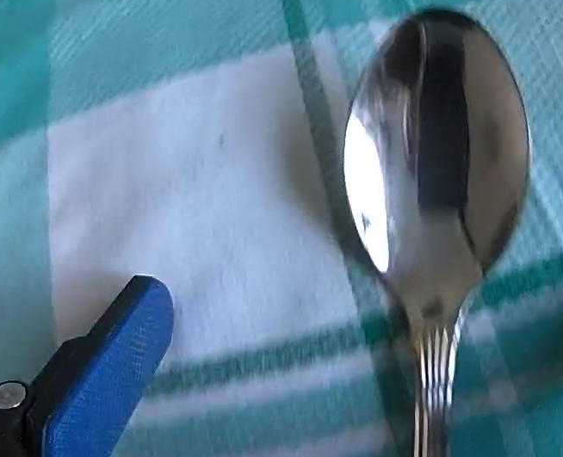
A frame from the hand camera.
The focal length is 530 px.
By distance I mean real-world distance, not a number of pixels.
Q: How much is the distance from the spot at pixel [239, 227] to the spot at pixel [104, 52]? Reply in plain English.
A: Measured in 3D, the distance from the spot at pixel [239, 227] to the spot at pixel [104, 52] is 7.3 cm.
Q: Give me the depth of the spot at pixel [239, 227]. Reply in plain English.
A: The spot at pixel [239, 227] is at a depth of 12.6 cm.
Q: How far away from the viewer does the spot at pixel [80, 311] sit? Reply in plain English.
A: The camera depth at the spot at pixel [80, 311] is 12.8 cm.
Q: If you stretched a string from the spot at pixel [529, 322] straight to the spot at pixel [521, 142], how long would it be? Reply in plain English.
A: The vector from the spot at pixel [529, 322] to the spot at pixel [521, 142] has a length of 3.9 cm.
